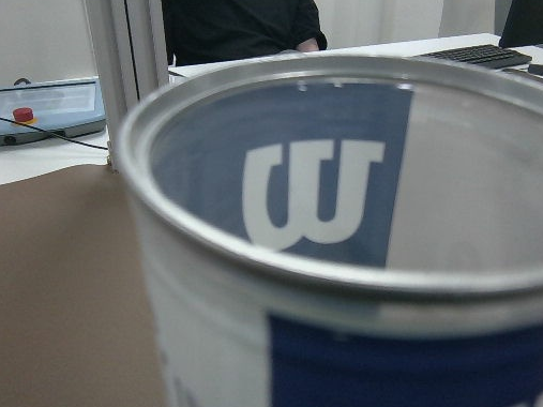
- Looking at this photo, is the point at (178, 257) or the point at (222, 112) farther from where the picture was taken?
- The point at (222, 112)
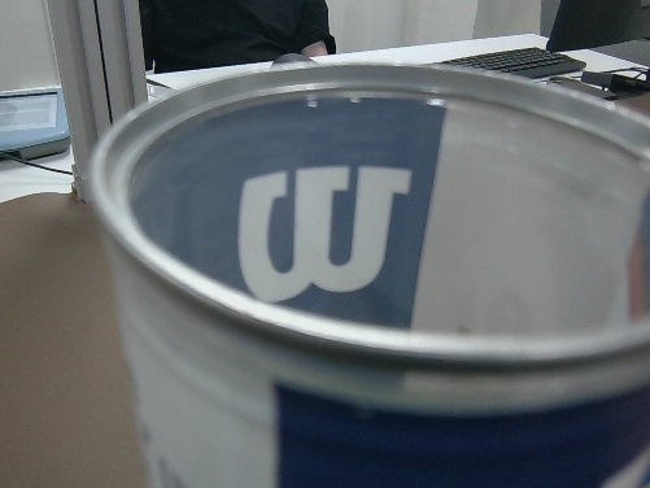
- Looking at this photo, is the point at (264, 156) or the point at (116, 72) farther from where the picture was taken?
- The point at (116, 72)
